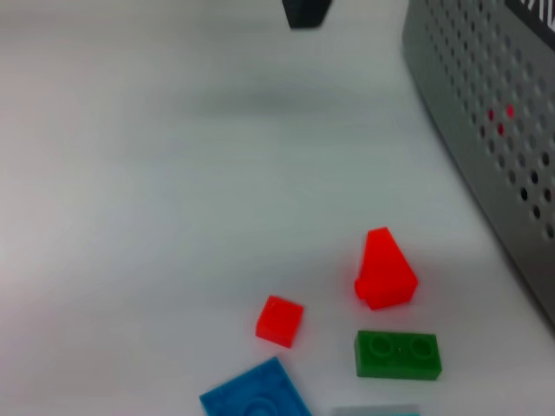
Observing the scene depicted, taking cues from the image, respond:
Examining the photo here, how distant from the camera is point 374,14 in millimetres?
389

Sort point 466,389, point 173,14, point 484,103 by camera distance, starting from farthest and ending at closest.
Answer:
point 173,14 > point 484,103 > point 466,389

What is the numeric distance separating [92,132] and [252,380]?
169 mm

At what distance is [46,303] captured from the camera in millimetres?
218

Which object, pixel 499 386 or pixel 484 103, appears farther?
pixel 484 103

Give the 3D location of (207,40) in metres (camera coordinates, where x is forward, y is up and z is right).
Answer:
(0.355, 0.115, -0.051)

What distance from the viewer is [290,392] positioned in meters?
0.19

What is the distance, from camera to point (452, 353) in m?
0.21

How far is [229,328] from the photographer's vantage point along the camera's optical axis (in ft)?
0.71

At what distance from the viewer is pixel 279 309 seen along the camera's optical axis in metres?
0.21

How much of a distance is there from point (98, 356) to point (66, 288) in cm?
3.7

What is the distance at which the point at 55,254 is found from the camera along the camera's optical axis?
0.23 meters

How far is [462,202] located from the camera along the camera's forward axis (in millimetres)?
268

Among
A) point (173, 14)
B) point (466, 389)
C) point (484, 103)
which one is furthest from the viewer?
point (173, 14)

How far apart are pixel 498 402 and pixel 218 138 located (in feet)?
0.61

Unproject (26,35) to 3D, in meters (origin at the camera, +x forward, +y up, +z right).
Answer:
(0.347, 0.115, -0.168)

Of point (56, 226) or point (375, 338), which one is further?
point (56, 226)

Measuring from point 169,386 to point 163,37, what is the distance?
0.796ft

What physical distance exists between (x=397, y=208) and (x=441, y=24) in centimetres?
9.9

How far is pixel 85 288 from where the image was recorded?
0.22 metres

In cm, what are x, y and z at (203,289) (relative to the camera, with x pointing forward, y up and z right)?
(22.6, -3.4, -3.4)

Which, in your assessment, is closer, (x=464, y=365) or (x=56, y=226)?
(x=464, y=365)

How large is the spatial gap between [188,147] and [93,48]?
0.375 feet
